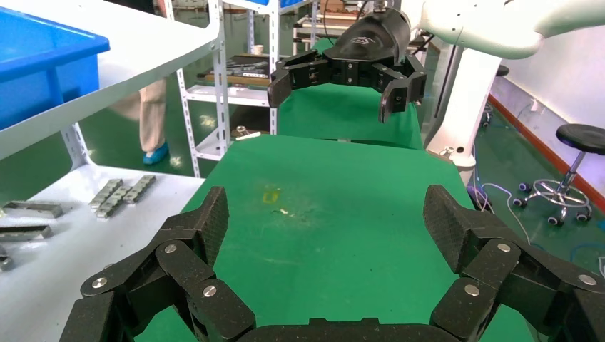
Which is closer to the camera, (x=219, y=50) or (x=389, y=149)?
(x=219, y=50)

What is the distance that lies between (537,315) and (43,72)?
0.40 m

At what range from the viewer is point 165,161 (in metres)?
2.23

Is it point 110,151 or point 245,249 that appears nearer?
point 245,249

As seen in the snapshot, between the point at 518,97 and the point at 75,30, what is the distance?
11.961 ft

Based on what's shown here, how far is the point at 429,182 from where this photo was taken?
71.8 centimetres

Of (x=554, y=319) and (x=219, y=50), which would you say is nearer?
(x=554, y=319)

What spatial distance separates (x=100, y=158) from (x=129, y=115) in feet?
2.42

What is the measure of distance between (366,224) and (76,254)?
0.59m

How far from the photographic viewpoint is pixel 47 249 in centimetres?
63.3

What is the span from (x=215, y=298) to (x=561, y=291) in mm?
102

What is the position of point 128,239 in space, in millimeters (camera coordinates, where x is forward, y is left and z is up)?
(675, 383, -141)

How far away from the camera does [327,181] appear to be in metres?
0.70

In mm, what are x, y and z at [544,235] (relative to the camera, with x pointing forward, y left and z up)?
(1847, -1446, -364)

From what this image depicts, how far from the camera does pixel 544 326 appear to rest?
0.10 meters

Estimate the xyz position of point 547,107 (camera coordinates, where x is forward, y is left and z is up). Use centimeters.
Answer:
(264.3, -210.1, 58.4)

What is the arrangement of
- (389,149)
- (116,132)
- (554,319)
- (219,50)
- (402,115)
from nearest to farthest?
(554,319) → (219,50) → (389,149) → (402,115) → (116,132)

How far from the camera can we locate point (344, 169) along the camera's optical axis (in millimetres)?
743

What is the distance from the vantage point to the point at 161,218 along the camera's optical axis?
0.73 meters

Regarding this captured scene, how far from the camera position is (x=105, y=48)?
1.175 feet

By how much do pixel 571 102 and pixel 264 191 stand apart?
113.11 inches

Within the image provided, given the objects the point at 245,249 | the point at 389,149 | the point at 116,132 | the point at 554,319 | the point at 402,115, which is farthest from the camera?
the point at 116,132

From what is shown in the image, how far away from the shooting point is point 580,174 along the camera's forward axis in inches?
88.86
